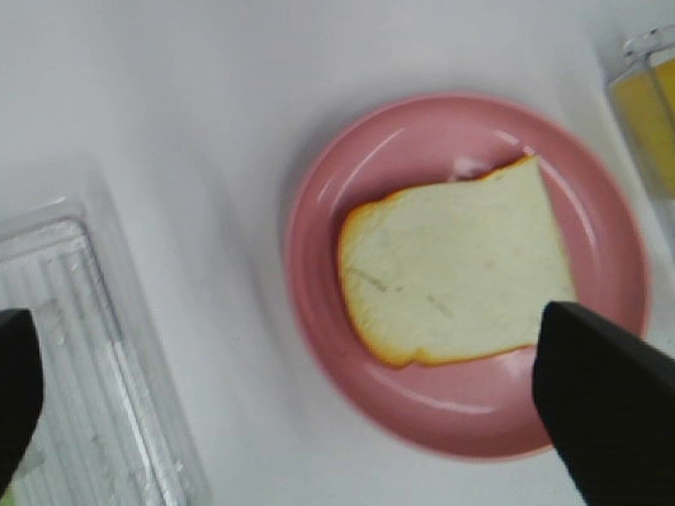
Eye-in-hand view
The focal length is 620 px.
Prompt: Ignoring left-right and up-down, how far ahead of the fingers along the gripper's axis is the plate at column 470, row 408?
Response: Close to 18.8 centimetres.

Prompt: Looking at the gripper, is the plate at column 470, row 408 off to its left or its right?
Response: Should be right.

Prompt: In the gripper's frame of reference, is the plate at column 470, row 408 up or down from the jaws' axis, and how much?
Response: Approximately 17.5 centimetres down.

